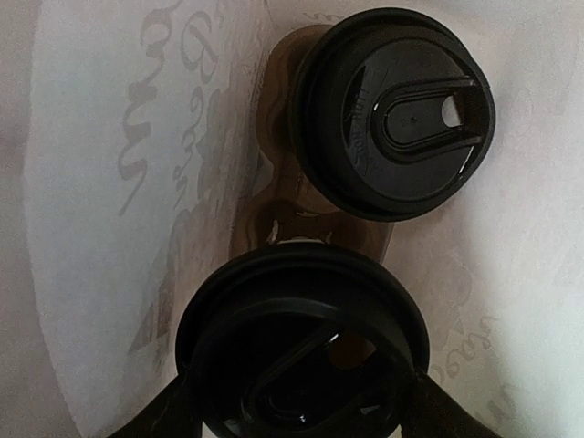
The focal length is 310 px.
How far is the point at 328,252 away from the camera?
0.088m

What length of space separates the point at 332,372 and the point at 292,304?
2.6 centimetres

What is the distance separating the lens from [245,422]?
7.8 cm

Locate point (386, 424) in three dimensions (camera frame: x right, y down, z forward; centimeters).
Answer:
(2.7, 6.0, 7.7)

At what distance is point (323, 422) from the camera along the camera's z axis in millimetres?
78

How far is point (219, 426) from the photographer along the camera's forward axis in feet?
0.257

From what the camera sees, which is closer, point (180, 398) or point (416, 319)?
point (180, 398)

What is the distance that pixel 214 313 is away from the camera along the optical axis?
0.266 ft

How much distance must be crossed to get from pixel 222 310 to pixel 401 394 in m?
0.055

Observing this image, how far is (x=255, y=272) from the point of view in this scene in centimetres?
8.7

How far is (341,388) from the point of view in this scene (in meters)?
0.079

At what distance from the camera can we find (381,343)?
73mm

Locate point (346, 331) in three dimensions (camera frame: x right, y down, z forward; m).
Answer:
(0.013, 0.029, 0.079)

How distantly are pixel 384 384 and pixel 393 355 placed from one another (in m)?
0.012

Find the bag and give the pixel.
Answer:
[82, 182]

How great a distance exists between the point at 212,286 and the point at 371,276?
0.047 metres
